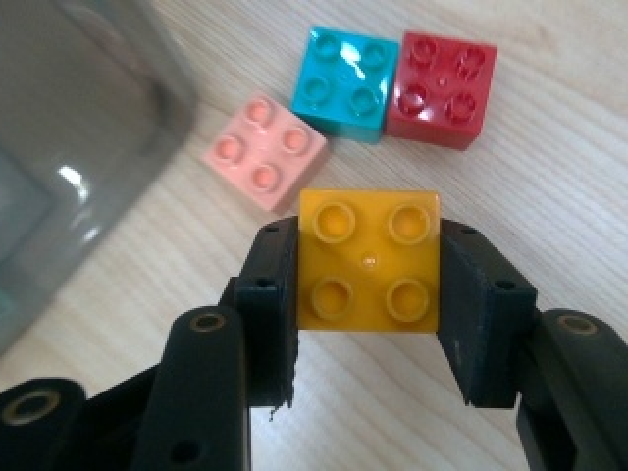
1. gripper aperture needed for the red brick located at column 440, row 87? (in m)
0.031 meters
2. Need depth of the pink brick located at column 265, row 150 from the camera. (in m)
0.145 meters
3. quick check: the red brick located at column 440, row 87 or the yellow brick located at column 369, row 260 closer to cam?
the yellow brick
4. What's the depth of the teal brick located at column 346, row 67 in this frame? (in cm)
14.6 centimeters
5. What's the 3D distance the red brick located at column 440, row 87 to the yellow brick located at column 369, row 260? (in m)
0.073 meters
